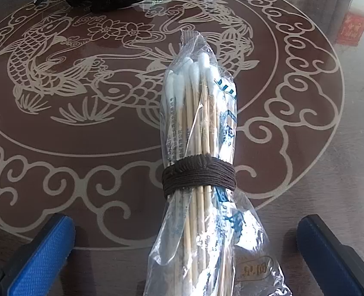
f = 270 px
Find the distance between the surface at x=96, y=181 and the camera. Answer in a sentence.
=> The depth is 122mm.
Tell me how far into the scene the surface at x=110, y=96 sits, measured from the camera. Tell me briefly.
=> 153mm, roughly.
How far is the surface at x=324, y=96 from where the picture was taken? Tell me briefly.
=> Somewhere near 148mm.
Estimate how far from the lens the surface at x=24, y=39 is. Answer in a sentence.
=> The surface at x=24, y=39 sits about 201mm away.
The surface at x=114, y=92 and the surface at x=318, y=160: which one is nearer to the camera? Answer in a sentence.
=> The surface at x=318, y=160 sits closer.
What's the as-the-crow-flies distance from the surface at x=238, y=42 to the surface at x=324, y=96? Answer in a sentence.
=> I'd say 73mm.
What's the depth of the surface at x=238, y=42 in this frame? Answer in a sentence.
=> It's about 181mm away.
